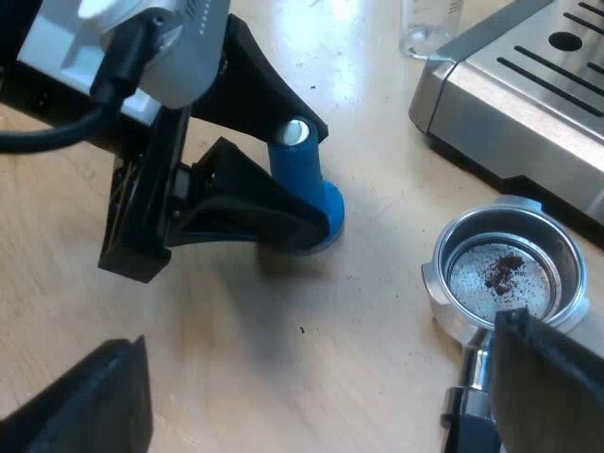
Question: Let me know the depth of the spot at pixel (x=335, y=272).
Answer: 31.4 centimeters

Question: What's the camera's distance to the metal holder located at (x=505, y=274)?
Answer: 25.4 centimeters

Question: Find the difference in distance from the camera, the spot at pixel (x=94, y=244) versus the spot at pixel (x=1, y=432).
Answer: 26.1 centimeters

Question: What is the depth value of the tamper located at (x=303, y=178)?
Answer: 29.1 centimeters

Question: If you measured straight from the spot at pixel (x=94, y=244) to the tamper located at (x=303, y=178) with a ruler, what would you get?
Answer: 13.2 centimeters

